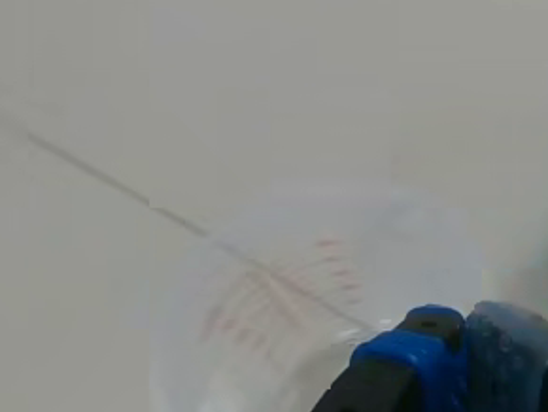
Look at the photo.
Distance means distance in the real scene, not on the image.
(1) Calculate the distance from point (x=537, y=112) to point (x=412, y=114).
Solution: Roughly 5.4 centimeters in a straight line.
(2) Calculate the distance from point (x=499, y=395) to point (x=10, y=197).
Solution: Roughly 30.4 centimeters in a straight line.
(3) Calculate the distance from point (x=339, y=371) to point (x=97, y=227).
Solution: Roughly 13.0 centimeters in a straight line.
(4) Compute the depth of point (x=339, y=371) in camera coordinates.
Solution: Close to 27.6 centimeters.
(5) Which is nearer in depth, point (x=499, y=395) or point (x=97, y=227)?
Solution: Point (x=499, y=395) is the nearer one.
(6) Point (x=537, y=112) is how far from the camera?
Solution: About 31.7 centimeters from the camera.
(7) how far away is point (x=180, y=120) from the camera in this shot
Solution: Estimated at 36.3 centimeters.
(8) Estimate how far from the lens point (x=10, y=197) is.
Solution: Close to 36.3 centimeters.
